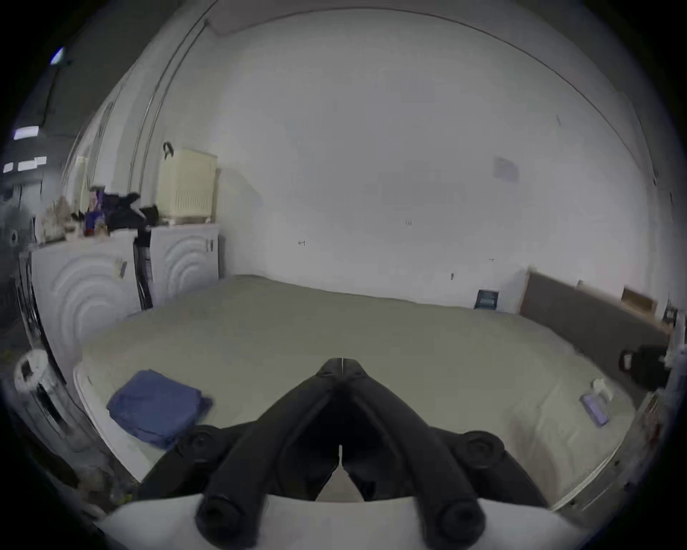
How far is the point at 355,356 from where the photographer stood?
584 mm

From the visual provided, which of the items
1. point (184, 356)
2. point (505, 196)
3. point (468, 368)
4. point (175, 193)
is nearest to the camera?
point (184, 356)

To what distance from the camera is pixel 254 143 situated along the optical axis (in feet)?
3.785

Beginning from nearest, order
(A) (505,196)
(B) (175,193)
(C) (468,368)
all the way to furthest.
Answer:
(C) (468,368), (B) (175,193), (A) (505,196)

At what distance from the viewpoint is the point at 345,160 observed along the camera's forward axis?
1.112 meters

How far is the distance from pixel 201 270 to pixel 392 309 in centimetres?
116.5

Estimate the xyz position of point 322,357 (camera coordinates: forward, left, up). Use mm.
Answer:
(556, 62, -237)

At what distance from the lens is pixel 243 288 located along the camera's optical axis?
1.053m

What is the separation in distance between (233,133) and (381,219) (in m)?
1.306

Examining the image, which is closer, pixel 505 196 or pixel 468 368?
pixel 468 368

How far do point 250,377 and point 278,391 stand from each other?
0.271ft

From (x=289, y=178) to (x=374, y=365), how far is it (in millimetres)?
1174

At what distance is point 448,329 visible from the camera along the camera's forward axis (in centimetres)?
81.6

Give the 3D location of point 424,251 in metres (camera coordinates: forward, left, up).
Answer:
(1.160, -0.488, 0.149)

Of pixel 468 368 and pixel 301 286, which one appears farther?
pixel 301 286

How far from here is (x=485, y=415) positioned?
33.4 cm

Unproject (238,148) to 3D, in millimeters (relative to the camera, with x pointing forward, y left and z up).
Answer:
(1177, 771, 935)

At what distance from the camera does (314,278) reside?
1288 millimetres

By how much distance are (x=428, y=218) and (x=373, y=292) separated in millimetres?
563

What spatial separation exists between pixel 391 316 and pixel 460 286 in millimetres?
589

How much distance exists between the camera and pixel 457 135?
96.1cm

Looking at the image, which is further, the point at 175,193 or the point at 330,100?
the point at 330,100

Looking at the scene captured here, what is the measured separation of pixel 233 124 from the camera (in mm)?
1133
